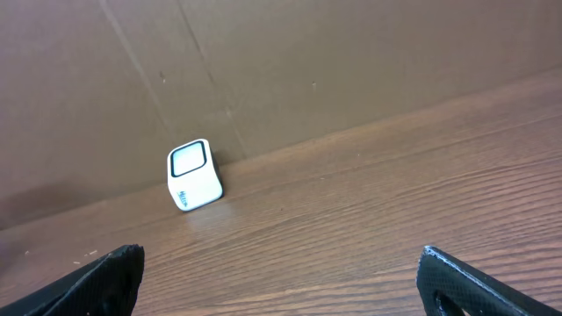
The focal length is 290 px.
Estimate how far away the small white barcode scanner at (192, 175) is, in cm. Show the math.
Physical size ~ 9.3 cm
Endpoints: (167, 183), (215, 168)
Size in the image = sqrt((215 - 167)**2 + (183 - 168)**2) = 50 px
Distance from the camera = focal length * physical size / size in the image = 290 * 9.3 / 50 = 53.9 cm
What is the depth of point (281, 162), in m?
0.591
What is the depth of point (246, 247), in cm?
39.3
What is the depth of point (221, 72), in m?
0.586
